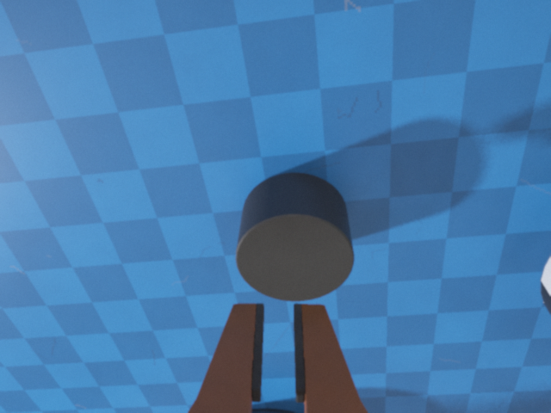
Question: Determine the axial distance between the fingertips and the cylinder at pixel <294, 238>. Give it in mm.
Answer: 18 millimeters

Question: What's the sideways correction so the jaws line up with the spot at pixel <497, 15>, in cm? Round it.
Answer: Right: 6 centimeters

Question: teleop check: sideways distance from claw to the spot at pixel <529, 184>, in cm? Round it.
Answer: Right: 9 centimeters

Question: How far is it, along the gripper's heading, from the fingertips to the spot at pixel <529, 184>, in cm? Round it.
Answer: 4 centimeters

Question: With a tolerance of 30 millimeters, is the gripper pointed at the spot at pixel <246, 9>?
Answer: Nope

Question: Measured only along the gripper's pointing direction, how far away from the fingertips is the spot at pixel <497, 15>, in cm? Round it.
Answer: 4 centimeters

